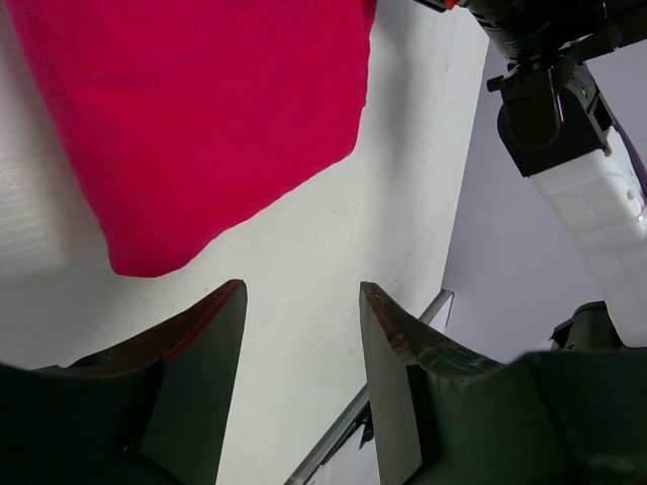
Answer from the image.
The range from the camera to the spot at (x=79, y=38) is 0.12 m.
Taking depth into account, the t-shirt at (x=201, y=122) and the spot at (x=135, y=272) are 0.07 m apart.
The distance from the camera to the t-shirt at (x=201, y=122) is 0.16 m.
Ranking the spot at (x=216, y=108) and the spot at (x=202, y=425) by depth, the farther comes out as the spot at (x=216, y=108).
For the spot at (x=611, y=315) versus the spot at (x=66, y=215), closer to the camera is the spot at (x=66, y=215).
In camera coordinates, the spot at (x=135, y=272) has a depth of 0.16 m.
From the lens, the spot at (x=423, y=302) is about 0.69 m away.
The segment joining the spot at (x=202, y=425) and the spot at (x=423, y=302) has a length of 0.63 m.
